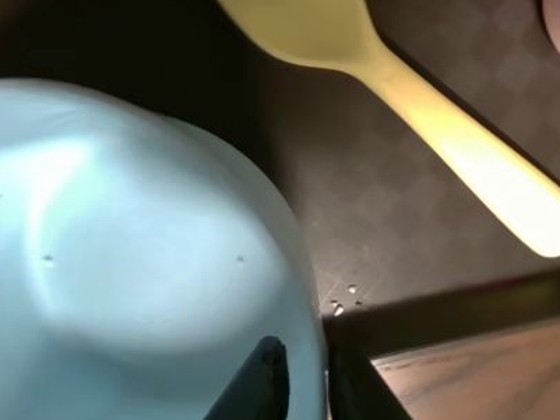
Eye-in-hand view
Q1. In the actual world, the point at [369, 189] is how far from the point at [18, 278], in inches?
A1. Roughly 4.5 inches in a straight line.

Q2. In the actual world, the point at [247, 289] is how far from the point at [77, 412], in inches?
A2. Roughly 2.5 inches in a straight line.

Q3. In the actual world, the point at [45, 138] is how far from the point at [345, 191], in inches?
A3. Roughly 3.5 inches in a straight line.

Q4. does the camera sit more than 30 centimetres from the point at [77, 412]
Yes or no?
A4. no

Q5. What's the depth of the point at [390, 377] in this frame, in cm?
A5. Estimated at 18.0 centimetres.

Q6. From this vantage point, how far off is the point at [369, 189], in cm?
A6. Looks like 15.2 centimetres.

